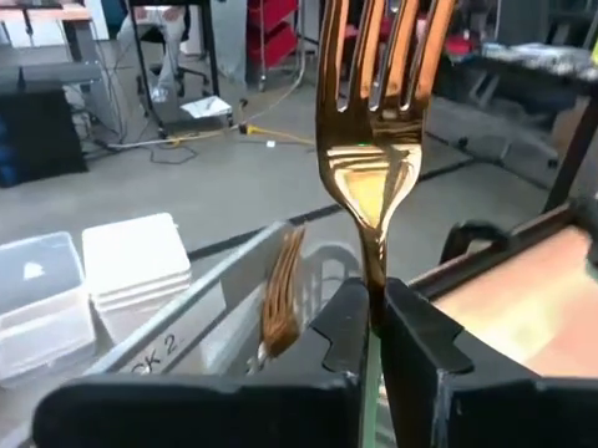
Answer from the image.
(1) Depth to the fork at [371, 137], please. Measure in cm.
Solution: It's roughly 10.0 cm from the lens.
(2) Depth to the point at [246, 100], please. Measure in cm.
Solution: It's roughly 369.2 cm from the lens.
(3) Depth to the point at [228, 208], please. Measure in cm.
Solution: It's roughly 222.0 cm from the lens.
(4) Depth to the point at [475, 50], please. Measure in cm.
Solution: It's roughly 199.4 cm from the lens.
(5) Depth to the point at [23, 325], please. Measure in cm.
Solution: It's roughly 129.2 cm from the lens.
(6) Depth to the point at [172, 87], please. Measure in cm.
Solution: It's roughly 339.2 cm from the lens.
